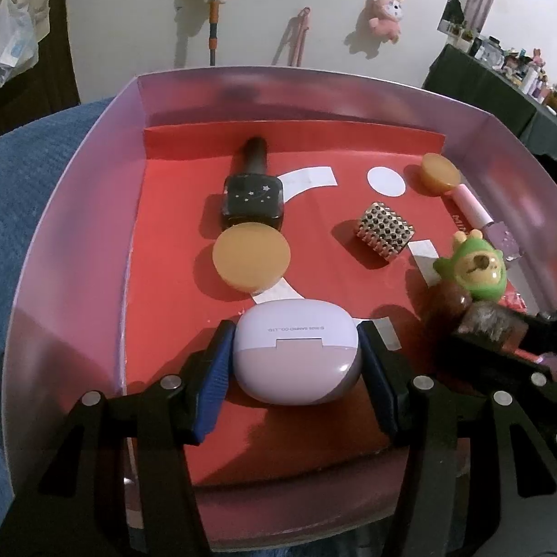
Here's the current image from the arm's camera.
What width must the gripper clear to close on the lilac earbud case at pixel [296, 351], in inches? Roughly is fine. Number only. 2
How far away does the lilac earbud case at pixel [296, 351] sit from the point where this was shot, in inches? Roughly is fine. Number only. 4
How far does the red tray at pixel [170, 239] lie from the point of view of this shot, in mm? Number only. 149
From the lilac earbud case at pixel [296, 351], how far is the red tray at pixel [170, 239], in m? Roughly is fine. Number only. 0.10
